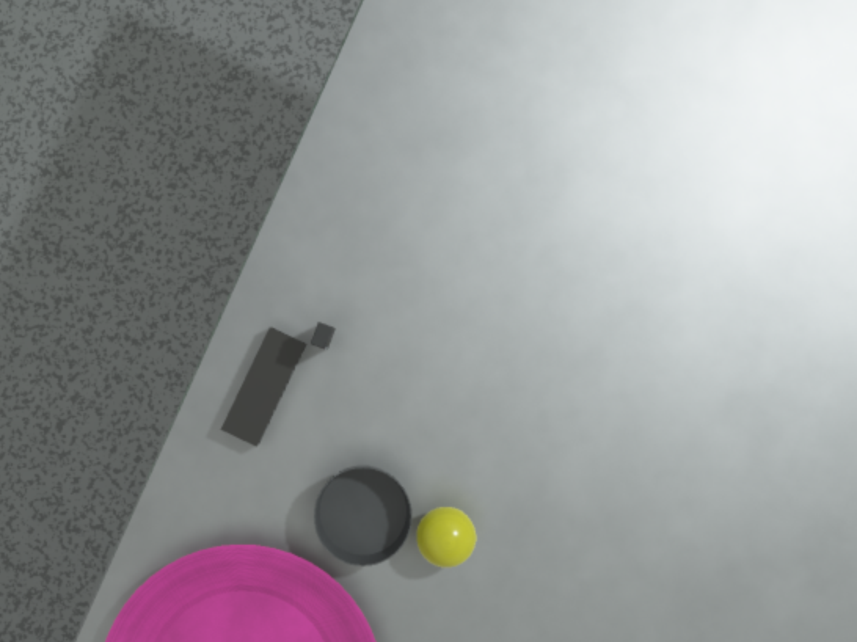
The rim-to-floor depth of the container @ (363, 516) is 2.2 cm.
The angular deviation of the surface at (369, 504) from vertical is 90°.
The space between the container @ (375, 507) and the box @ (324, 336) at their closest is 8.6 cm.
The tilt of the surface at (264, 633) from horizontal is 0°.
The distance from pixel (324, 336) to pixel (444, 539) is 16.5 cm.
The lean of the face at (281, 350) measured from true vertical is 90°.
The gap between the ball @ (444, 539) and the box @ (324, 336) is 13.9 cm.
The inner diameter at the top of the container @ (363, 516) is 6.8 cm.
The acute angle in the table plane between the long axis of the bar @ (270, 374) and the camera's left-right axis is 65°.
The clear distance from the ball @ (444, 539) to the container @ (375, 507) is 0.6 cm.
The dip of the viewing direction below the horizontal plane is 86°.
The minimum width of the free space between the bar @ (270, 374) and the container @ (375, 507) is 5.6 cm.
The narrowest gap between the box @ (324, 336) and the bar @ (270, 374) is 0.5 cm.
